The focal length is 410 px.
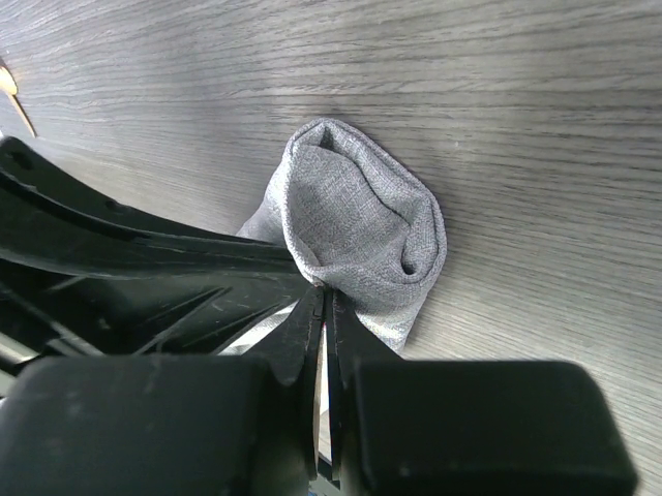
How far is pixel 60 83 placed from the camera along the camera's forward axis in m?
0.32

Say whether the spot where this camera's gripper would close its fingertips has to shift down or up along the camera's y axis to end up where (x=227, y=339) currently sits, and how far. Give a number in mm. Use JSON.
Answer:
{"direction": "down", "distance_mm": 20}

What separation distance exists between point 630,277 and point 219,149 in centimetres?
18.1

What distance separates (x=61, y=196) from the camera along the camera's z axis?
0.452 feet

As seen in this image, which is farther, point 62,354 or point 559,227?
point 62,354

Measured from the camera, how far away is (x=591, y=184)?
10.1 cm

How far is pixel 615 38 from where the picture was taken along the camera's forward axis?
0.09m

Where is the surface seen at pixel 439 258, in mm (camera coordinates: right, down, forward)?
(35, 4, 134)

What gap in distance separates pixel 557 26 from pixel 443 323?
0.11 meters

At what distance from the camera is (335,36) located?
13.0cm

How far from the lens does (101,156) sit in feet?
1.10

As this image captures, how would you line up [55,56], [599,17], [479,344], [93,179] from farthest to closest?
[93,179] > [55,56] > [479,344] > [599,17]

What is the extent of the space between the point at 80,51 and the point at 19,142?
16.5 cm

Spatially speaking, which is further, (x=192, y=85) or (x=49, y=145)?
(x=49, y=145)

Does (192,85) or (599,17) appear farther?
(192,85)

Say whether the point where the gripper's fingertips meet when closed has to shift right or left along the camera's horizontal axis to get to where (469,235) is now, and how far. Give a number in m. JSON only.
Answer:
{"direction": "right", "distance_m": 0.048}

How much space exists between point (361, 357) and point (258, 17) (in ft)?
0.43

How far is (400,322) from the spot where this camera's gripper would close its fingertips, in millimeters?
31

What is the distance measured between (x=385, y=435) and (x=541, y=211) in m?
0.10

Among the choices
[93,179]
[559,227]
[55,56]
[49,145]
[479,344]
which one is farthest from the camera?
[49,145]

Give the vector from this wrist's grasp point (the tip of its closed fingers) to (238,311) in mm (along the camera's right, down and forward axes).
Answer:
(-36, 8, 18)

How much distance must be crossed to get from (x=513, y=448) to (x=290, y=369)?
0.05 m

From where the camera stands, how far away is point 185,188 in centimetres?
25.6

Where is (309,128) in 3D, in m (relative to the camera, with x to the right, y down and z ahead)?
(-0.008, -0.043, 0.146)

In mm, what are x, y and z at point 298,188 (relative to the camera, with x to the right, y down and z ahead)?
(-12, -20, 140)

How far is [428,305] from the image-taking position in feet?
0.53

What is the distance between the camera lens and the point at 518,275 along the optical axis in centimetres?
12.8
